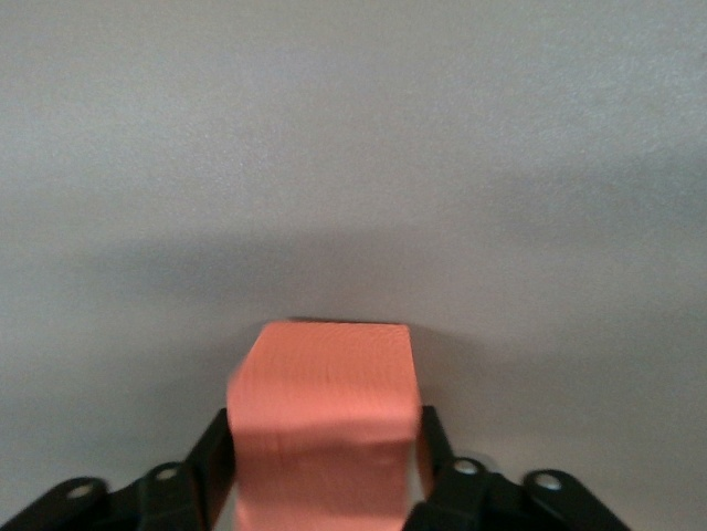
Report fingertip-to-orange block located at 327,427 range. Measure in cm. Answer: 3.1 cm
